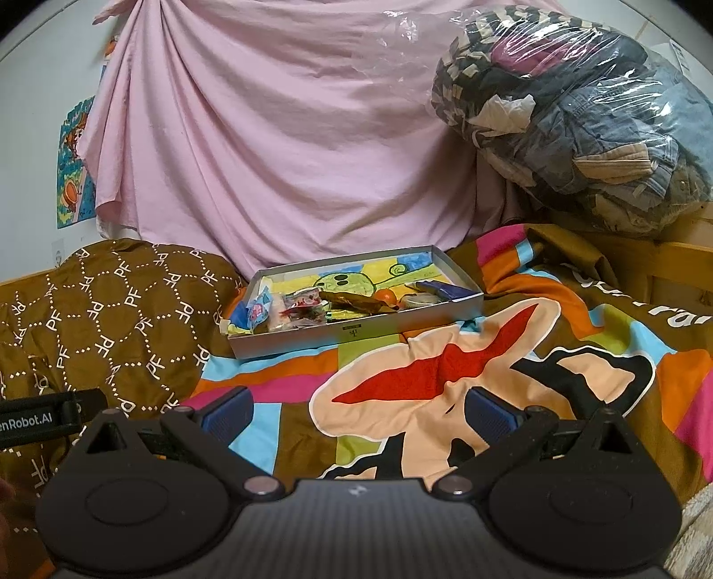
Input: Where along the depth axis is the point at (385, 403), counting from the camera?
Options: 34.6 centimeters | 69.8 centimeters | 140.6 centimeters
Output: 34.6 centimeters
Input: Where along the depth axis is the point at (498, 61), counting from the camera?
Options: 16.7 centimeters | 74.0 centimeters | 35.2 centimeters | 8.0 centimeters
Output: 35.2 centimeters
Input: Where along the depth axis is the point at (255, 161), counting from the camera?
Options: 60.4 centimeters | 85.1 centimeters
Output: 60.4 centimeters
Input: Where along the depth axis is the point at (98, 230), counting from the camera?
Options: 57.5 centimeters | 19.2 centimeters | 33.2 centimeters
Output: 57.5 centimeters
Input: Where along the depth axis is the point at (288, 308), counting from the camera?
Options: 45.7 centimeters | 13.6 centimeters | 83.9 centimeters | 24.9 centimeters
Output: 45.7 centimeters
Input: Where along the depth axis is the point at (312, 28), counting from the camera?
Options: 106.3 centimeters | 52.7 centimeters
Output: 52.7 centimeters
